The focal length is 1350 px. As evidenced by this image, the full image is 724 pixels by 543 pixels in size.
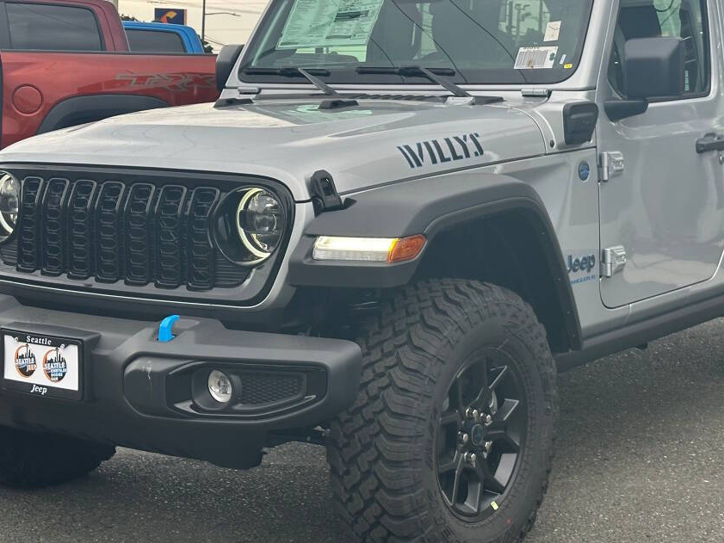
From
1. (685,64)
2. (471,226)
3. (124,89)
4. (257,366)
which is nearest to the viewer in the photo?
(257,366)

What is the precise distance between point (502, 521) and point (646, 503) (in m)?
0.85

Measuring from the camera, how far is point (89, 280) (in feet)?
12.5

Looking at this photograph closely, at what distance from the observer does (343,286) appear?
3.43 m

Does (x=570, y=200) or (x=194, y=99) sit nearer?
(x=570, y=200)

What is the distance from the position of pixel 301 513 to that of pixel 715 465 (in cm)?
159

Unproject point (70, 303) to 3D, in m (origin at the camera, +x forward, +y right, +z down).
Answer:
(3.86, -0.83, 0.09)

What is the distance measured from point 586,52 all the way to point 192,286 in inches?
66.8

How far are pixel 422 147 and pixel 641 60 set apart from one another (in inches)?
35.8

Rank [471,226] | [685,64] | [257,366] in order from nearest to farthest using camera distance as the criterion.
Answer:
1. [257,366]
2. [471,226]
3. [685,64]

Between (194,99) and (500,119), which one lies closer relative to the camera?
(500,119)

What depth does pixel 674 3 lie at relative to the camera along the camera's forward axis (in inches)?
199

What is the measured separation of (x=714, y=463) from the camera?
5.00m

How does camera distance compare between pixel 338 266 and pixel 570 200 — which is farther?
pixel 570 200

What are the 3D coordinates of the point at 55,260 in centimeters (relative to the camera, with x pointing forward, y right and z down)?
(389, -87, -3)

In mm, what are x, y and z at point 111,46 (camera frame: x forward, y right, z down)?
(11687, -2160, -1938)

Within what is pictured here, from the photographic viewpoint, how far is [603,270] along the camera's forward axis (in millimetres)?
4524

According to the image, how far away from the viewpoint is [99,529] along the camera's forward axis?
170 inches

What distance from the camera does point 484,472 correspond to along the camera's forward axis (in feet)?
12.8

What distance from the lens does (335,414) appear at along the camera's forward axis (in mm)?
3453

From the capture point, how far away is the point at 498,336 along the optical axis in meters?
3.83

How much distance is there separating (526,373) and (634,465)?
1.18 metres

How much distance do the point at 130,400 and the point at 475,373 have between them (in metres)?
1.00
